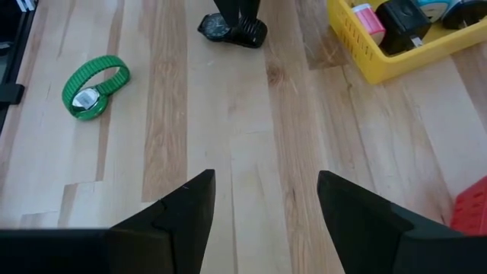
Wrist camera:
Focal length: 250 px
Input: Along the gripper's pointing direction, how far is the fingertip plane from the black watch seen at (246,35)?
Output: Something like 0.188 meters.
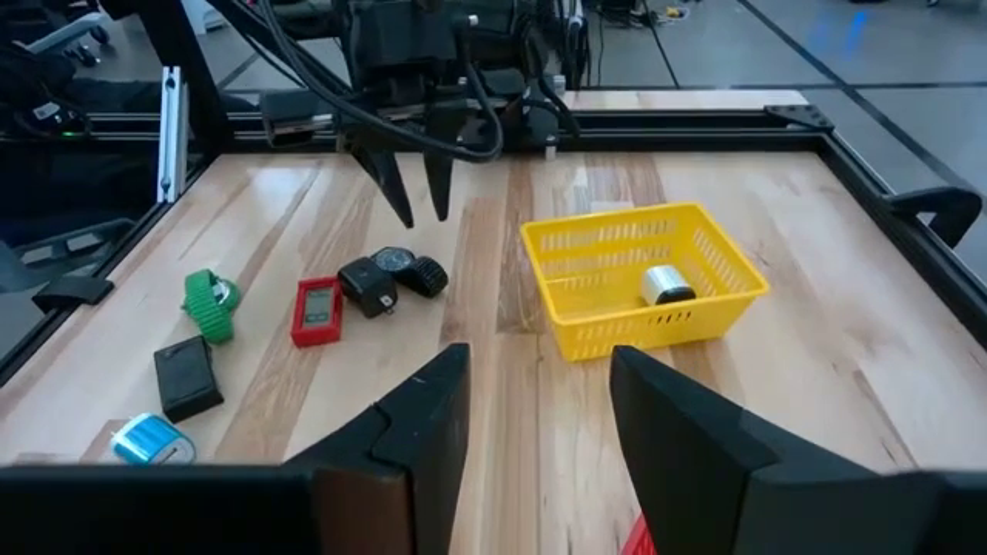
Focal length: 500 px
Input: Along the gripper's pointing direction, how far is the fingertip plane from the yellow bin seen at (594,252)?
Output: Something like 0.310 meters.
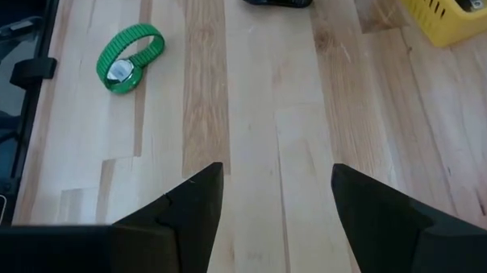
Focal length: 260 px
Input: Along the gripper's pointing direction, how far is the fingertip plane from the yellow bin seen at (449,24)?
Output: Something like 0.102 meters.
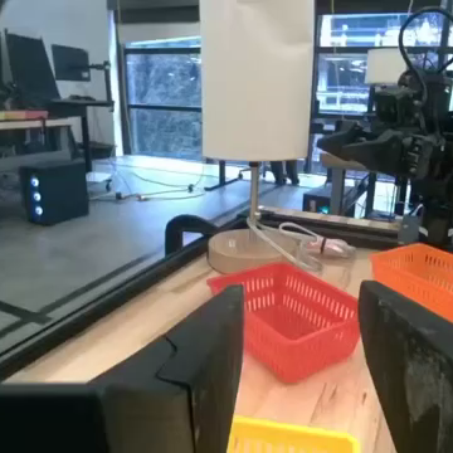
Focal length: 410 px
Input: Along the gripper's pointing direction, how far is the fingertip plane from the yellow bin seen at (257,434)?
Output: Something like 0.099 meters.
